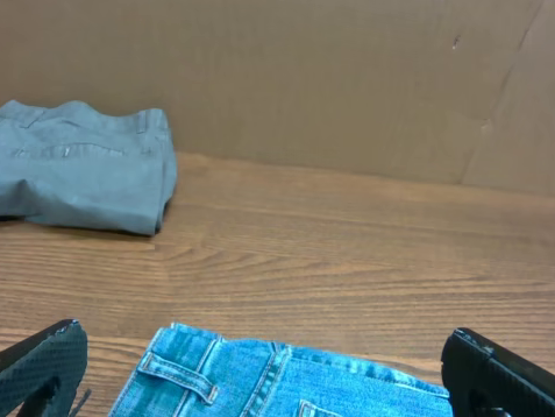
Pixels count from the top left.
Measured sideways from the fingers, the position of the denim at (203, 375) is 4.5cm left.
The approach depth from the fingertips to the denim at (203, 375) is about 11.3cm.
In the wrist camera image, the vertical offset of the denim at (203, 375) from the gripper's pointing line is 14.7cm down.
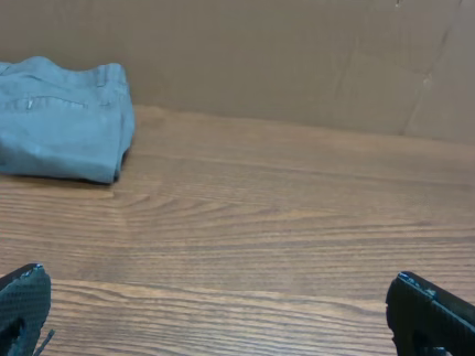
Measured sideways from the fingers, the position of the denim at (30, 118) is 22.8cm left.
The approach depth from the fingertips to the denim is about 33.0cm.
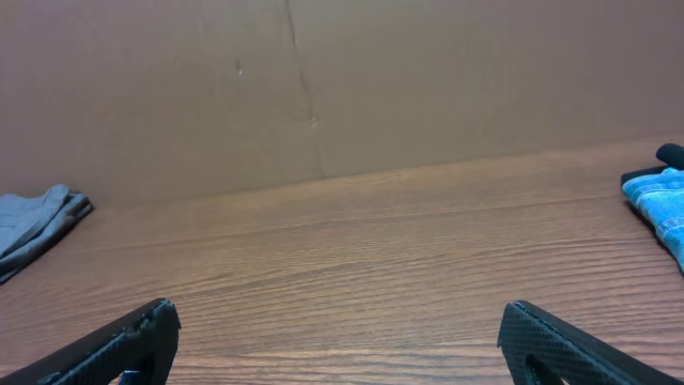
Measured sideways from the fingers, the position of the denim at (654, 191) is 33.8cm right.
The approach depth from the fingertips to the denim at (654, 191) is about 26.7cm.
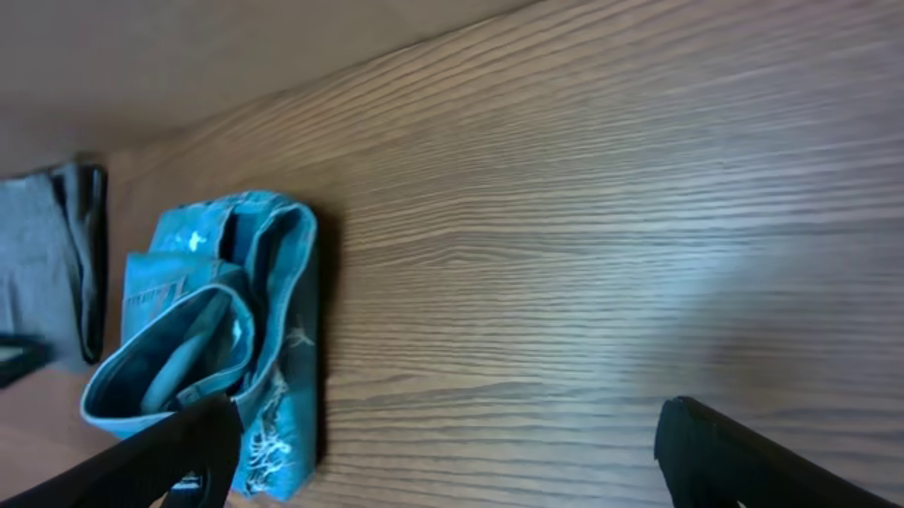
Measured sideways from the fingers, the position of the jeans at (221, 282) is 17.1cm left.
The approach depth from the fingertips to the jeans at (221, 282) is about 22.7cm.
